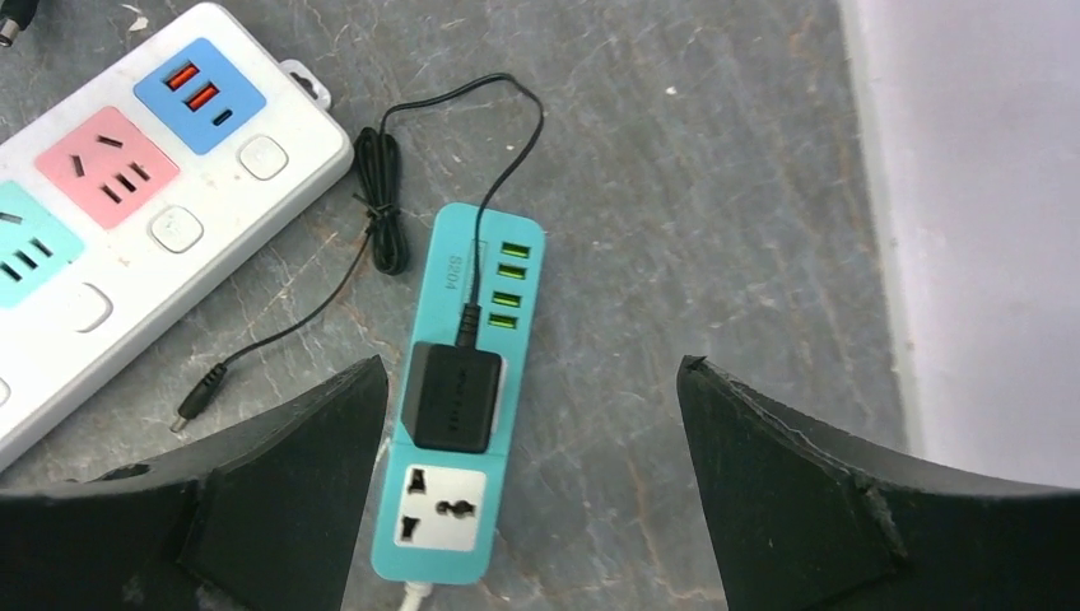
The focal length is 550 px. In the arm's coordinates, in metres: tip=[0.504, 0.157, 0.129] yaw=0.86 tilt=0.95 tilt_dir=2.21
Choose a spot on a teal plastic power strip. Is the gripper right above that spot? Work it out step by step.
Teal plastic power strip: pixel (433, 546)
Going straight down, the gripper lands at: (497, 360)
Error right in the picture ≈ -0.017 m
Error up in the picture ≈ -0.079 m
Picture right, in the arm's axes = (cos(yaw), sin(yaw)) = (cos(0.86), sin(0.86)) = (0.652, 0.758)
Picture up, in the arm's axes = (-sin(yaw), cos(yaw)) = (-0.758, 0.652)
Move = error right · picture right + error up · picture up = -0.017 · (0.652, 0.758) + (-0.079) · (-0.758, 0.652) = (0.049, -0.064) m
New position = tip + move = (0.504, 0.157) + (0.049, -0.064) = (0.553, 0.093) m
Distance to move = √(0.049² + (-0.064)²) = 0.081 m
Lined up (within 0.02 m)? 0.081 ≥ 0.02, so no
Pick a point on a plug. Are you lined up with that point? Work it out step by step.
Plug: pixel (455, 372)
Going straight down, the gripper lands at: (497, 360)
Error right in the picture ≈ -0.015 m
Error up in the picture ≈ -0.004 m
Picture right, in the arm's axes = (cos(yaw), sin(yaw)) = (cos(0.86), sin(0.86)) = (0.652, 0.758)
Picture up, in the arm's axes = (-sin(yaw), cos(yaw)) = (-0.758, 0.652)
Move = error right · picture right + error up · picture up = -0.015 · (0.652, 0.758) + (-0.004) · (-0.758, 0.652) = (-0.007, -0.014) m
New position = tip + move = (0.504, 0.157) + (-0.007, -0.014) = (0.497, 0.143) m
Distance to move = √((-0.007)² + (-0.014)²) = 0.016 m
Lined up (within 0.02 m)? 0.016 < 0.02, so yes
